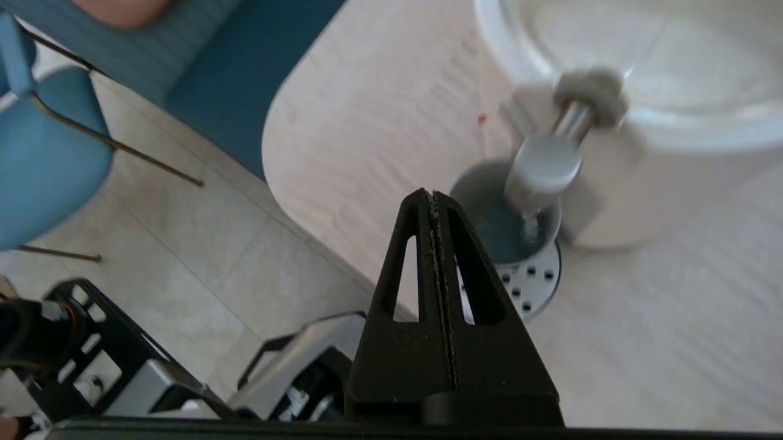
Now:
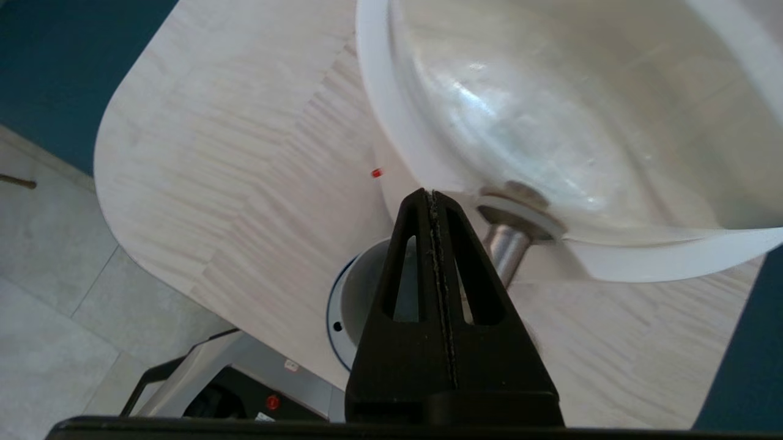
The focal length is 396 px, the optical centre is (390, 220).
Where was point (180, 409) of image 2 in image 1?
[288, 377]
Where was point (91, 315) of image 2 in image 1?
[228, 293]
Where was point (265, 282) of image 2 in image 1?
[379, 232]
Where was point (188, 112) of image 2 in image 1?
[333, 98]
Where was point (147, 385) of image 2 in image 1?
[264, 353]
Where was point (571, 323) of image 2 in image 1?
[667, 294]
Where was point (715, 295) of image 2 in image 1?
out of view
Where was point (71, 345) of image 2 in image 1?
[211, 316]
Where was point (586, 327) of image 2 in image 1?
[684, 300]
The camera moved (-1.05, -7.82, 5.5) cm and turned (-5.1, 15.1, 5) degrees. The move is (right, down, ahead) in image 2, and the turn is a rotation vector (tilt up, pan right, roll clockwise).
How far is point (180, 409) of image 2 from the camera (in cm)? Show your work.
Match in image 1: (288, 377)
Lens distortion: small
Corrected for the turn = (288, 377) rotated by (5.1, -15.1, -5) degrees = (186, 365)
Shift in y = 365 − 409 = -44 px
Pixels from centre = 365 − 220 = 145 px
Depth = (focal length × move down − pixels from centre × move ahead) / shift = (396 × (-7.82) − 145 × 5.5) / (-44) = (-3096.72 − 797.5) / (-44) = -3894.22 / (-44) = 88.5 cm
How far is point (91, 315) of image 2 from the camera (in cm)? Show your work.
Match in image 1: (228, 293)
Lens distortion: small
Corrected for the turn = (228, 293) rotated by (5.1, -15.1, -5) degrees = (99, 286)
Shift in y = 286 − 315 = -29 px
Pixels from centre = 286 − 220 = 66 px
Depth = (focal length × move down − pixels from centre × move ahead) / shift = (396 × (-7.82) − 66 × 5.5) / (-29) = (-3096.72 − 363) / (-29) = -3459.72 / (-29) = 119.3 cm
